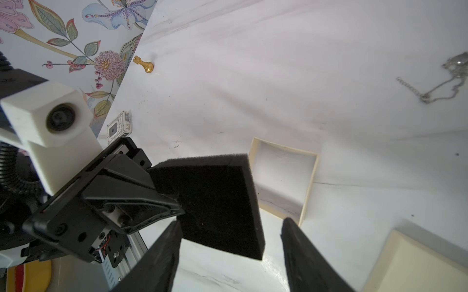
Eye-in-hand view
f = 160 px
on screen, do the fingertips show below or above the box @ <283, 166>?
Below.
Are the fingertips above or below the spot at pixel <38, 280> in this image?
Above.
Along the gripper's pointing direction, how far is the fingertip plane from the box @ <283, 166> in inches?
5.3 inches.
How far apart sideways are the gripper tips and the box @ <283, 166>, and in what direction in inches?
Right 3.1 inches.
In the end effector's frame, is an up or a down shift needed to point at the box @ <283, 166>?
Down.
